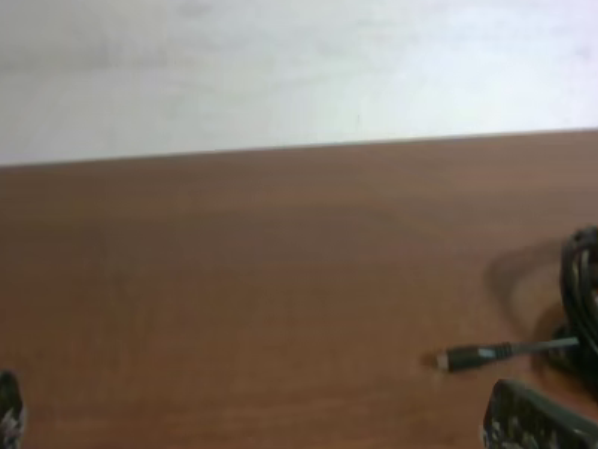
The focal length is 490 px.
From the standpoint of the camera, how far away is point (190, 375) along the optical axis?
0.31 meters

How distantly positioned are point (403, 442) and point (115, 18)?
508 millimetres

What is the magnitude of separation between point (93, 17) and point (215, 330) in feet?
1.29

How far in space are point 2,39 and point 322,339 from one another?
1.622 feet

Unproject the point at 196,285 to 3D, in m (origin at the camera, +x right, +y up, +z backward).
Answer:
(-0.084, -0.049, -0.386)

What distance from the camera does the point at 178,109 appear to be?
0.59m

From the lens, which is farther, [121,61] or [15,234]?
[121,61]

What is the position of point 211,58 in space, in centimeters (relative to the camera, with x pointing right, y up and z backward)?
(-10.3, 19.3, -56.0)

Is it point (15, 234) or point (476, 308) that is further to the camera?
point (15, 234)

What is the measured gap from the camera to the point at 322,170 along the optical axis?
0.56m

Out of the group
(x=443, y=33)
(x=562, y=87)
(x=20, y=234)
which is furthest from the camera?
(x=562, y=87)

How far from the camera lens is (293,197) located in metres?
0.51

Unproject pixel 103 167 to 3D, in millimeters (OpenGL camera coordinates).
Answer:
(-243, 70, -584)

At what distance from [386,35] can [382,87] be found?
2.36 inches

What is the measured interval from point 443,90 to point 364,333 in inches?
15.10

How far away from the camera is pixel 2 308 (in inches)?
14.29

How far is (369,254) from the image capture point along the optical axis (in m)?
0.42

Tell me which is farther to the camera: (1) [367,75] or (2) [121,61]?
(1) [367,75]

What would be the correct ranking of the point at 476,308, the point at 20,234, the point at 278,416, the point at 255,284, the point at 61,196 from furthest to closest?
1. the point at 61,196
2. the point at 20,234
3. the point at 255,284
4. the point at 476,308
5. the point at 278,416

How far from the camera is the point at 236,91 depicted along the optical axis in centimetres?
58.2

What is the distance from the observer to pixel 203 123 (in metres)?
0.60

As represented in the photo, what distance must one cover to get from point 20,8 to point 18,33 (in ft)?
0.09

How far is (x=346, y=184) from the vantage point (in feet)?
1.75
